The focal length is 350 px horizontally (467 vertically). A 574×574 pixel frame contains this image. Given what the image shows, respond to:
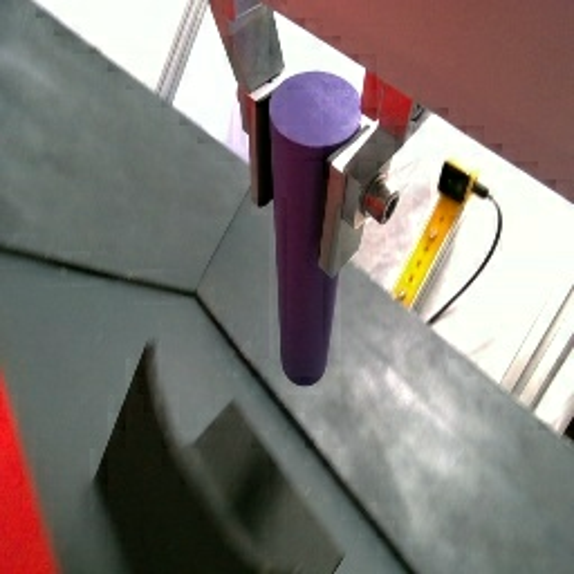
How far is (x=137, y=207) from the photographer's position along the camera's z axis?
1.428ft

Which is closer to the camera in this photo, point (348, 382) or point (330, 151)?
point (330, 151)

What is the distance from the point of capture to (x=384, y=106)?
0.097 m

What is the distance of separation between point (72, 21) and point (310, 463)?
0.906m

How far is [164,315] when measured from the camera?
1.365ft

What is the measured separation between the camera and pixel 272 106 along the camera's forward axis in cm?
12.0

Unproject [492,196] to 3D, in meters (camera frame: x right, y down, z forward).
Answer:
(0.289, -0.095, 0.474)

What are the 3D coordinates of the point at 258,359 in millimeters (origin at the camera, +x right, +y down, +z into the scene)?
(-26, 65, 436)

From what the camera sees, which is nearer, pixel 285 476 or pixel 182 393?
pixel 285 476

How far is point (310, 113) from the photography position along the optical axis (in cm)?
11.8

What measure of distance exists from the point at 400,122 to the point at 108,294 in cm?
35.7

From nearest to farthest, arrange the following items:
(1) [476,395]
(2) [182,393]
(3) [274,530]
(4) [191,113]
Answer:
1. (3) [274,530]
2. (2) [182,393]
3. (1) [476,395]
4. (4) [191,113]

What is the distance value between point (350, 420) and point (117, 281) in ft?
0.962

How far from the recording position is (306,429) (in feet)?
1.261

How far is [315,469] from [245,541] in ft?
0.724

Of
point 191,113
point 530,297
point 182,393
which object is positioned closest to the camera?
point 182,393

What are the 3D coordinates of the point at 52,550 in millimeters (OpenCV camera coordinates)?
(-110, 95, 168)

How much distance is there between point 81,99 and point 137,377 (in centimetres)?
31.2

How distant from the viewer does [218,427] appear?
0.276 metres

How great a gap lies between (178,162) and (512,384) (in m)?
0.500

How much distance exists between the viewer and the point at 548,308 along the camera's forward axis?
0.438 meters

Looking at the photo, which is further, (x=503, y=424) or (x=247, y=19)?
(x=503, y=424)

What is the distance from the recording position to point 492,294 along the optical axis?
0.510 meters
